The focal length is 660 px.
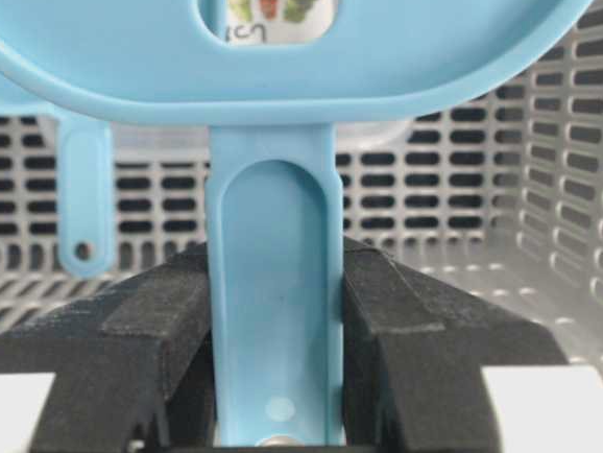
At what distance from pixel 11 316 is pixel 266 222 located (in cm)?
33.1

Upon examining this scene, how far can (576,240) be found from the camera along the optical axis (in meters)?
0.38

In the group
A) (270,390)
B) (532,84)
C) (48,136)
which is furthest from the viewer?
(532,84)

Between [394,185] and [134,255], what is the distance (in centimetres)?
18.0

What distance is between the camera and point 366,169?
0.44 m

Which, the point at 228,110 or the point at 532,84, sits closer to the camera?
the point at 228,110

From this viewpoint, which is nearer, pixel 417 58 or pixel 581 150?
pixel 417 58

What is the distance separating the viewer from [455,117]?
447 mm

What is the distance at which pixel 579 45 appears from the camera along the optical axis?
1.243 feet

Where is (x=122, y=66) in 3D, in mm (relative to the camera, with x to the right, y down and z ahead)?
(-32, -29, 120)

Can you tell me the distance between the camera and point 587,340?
35.3cm

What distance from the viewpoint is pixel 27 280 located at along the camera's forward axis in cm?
43.3

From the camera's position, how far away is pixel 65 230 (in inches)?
12.86

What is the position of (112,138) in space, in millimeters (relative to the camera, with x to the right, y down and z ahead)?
(-102, -47, 354)

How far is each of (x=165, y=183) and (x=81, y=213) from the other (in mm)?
121

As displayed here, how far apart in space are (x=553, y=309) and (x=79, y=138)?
278mm

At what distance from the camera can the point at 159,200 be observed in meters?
0.44

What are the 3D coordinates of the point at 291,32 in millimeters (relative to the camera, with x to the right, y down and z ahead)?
(-5, -102, 348)

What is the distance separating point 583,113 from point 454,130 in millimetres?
95

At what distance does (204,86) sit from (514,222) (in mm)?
354

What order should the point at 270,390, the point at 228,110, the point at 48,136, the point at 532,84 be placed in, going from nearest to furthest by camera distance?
the point at 228,110 → the point at 270,390 → the point at 48,136 → the point at 532,84

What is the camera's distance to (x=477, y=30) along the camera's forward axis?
119mm
